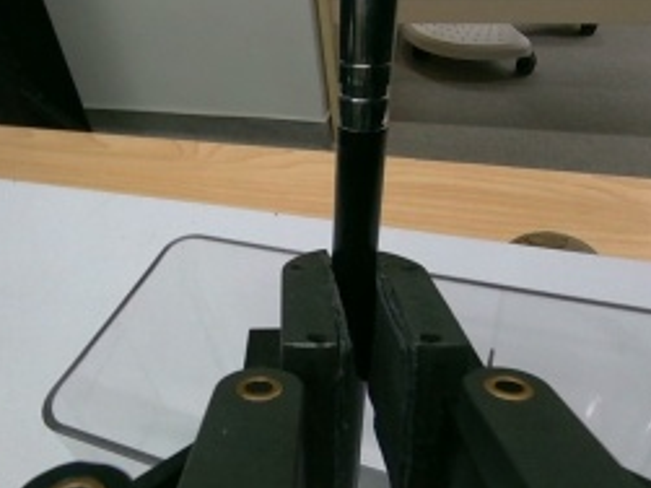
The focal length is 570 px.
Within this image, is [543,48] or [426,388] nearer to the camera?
[426,388]

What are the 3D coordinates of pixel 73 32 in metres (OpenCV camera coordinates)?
(-0.688, -0.577, 1.523)

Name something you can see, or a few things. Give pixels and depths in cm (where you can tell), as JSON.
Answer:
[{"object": "black handle", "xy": [361, 175], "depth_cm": 9.1}, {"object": "clear plastic holder", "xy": [120, 354]}]

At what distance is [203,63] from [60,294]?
128.9 cm

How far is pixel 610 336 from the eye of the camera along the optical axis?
123 millimetres

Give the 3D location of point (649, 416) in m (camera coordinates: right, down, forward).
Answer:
(0.070, 0.037, 0.123)

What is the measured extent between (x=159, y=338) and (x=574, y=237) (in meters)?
0.245

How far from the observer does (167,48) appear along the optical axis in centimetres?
146.9

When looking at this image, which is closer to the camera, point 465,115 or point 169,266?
point 169,266

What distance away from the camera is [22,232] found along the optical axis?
0.337 meters

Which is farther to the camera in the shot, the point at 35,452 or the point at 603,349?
the point at 35,452

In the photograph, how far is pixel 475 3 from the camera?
1.230 m

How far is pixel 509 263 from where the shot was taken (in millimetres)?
272

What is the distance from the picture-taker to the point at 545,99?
1588mm

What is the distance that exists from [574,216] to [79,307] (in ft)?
0.893

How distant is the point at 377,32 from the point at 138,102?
1.677 meters

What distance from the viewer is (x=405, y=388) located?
0.257ft

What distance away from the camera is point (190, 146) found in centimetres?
43.0
